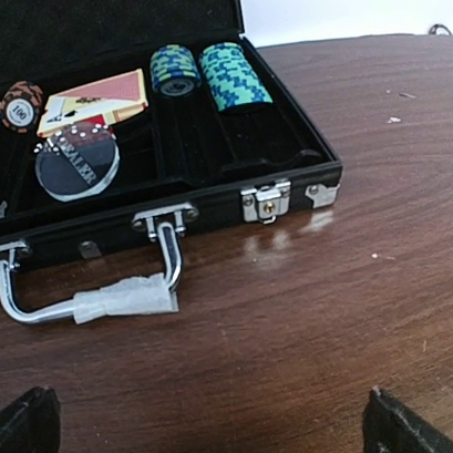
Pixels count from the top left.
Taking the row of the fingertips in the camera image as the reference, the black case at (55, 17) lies above it.
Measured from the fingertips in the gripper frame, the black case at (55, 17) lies 5.7 in to the left, 5.6 in up and 11.3 in forward.
